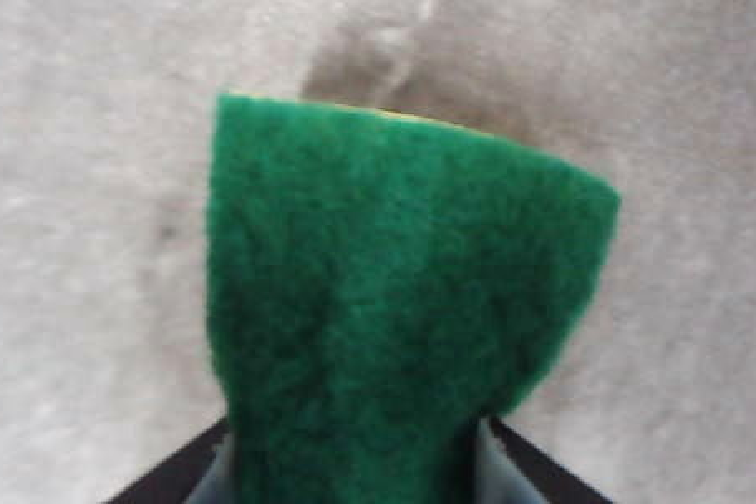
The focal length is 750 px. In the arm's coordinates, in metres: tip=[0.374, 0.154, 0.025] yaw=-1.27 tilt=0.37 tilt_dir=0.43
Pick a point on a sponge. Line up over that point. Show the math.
Sponge: pixel (405, 262)
Spot straight below the gripper: (360, 434)
Error right in the image: about 0.007 m
Error up in the image: about 0.030 m
Image right, in the arm's axes = (cos(yaw), sin(yaw)) = (cos(-1.27), sin(-1.27)) = (0.296, -0.955)
Image up, in the arm's axes = (-sin(yaw), cos(yaw)) = (0.955, 0.296)
Move = error right * image right + error up * image up = 0.007 * (0.296, -0.955) + 0.030 * (0.955, 0.296) = (0.031, 0.002) m
Goal = tip + move = (0.374, 0.154) + (0.031, 0.002) = (0.405, 0.156) m
Length of the move = sqrt(0.031^2 + 0.002^2) = 0.031 m
Lined up already (within 0.02 m)? 0.031 >= 0.02, so no
